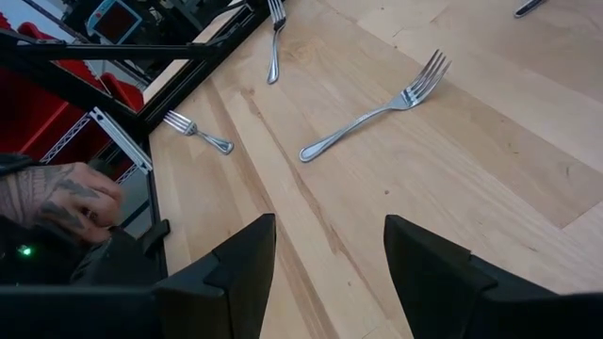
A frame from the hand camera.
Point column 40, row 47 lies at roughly 46.5 cm from the camera.
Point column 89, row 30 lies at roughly 204.9 cm from the camera.
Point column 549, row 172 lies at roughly 23.1 cm from the camera.
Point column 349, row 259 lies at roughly 28.6 cm from the camera.
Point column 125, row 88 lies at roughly 162.6 cm from the camera.
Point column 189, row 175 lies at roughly 48.7 cm from the camera.
